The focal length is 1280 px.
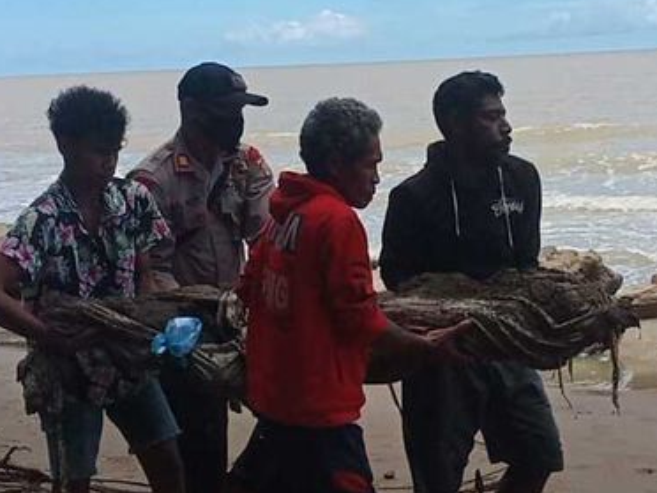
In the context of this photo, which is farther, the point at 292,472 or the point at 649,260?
the point at 649,260

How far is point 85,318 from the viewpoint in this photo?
372 cm

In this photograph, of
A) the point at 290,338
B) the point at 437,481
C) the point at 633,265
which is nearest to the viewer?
the point at 290,338

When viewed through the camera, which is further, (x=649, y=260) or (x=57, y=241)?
(x=649, y=260)

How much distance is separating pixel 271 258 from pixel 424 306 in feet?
2.22

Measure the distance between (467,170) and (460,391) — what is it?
2.31 feet

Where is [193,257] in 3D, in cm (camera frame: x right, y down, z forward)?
(-44, 3, 423)

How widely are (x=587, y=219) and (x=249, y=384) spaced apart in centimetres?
1695

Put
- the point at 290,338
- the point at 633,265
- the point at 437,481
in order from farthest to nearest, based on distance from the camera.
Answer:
the point at 633,265 → the point at 437,481 → the point at 290,338

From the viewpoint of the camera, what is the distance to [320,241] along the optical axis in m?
3.25

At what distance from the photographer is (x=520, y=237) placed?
13.6ft

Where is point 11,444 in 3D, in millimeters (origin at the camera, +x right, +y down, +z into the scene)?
(-1712, 1071, 7087)

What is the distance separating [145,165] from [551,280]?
4.42ft

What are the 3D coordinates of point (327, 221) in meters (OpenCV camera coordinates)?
(0.00, -0.06, 3.26)

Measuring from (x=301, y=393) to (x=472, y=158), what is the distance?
113cm

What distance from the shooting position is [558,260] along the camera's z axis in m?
13.0

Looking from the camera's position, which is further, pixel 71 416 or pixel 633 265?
pixel 633 265

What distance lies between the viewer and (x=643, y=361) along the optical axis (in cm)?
944

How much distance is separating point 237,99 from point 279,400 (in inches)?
45.1

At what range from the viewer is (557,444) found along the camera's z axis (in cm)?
416

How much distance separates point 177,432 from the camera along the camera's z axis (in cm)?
390

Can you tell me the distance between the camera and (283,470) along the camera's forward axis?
340cm

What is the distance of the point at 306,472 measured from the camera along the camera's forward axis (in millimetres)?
3368
